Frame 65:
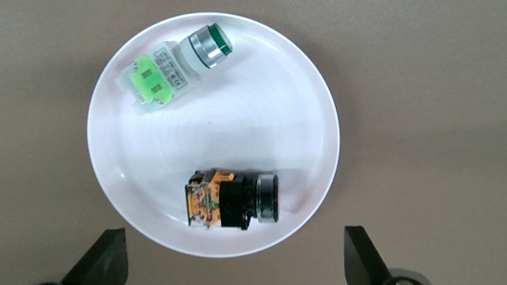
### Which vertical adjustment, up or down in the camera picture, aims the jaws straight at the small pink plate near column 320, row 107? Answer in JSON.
{"estimate": "up"}

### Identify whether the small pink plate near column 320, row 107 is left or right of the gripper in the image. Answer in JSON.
{"estimate": "right"}

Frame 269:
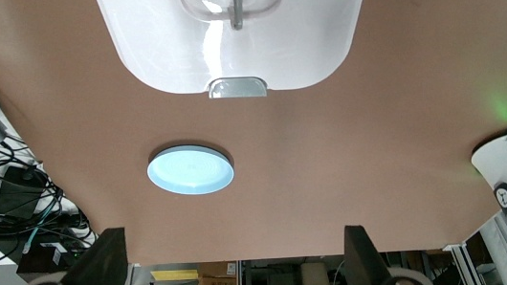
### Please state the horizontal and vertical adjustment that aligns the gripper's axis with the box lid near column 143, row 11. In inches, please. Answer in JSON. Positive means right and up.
{"right_in": -3.7, "up_in": 4.7}

